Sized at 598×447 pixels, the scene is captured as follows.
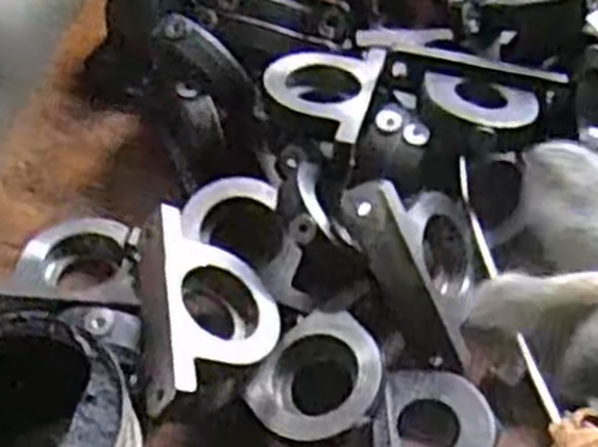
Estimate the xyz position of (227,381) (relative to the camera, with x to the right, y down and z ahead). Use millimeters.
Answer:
(-50, 111, 699)

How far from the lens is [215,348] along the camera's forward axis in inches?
25.99

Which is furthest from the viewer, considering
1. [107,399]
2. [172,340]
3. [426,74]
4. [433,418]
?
[426,74]

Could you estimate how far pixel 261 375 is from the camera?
2.240 ft

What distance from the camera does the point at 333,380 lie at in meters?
0.676

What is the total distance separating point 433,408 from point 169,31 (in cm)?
35.6

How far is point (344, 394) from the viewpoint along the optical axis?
673 mm

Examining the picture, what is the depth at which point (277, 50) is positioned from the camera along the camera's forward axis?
2.706 feet

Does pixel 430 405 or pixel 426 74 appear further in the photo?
pixel 426 74

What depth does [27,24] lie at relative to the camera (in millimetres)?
1144

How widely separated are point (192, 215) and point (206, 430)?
0.515 ft

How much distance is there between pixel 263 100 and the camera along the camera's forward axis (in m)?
0.789

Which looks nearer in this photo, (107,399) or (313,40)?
(107,399)

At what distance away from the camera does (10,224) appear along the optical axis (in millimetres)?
830

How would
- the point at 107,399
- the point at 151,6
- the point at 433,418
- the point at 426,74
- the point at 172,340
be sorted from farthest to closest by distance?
the point at 151,6, the point at 426,74, the point at 433,418, the point at 172,340, the point at 107,399

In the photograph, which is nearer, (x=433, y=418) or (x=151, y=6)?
(x=433, y=418)

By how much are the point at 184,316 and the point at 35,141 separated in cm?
29.7

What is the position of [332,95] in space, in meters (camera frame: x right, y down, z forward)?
(0.027, -0.104, 0.794)

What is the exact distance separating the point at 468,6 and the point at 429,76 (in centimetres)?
8.2

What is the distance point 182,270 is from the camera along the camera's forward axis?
2.202ft

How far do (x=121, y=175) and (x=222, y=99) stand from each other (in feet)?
0.445

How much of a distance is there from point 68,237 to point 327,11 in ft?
0.970

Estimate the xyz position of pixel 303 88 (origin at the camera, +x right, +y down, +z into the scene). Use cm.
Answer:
(0.4, -10.9, 79.6)
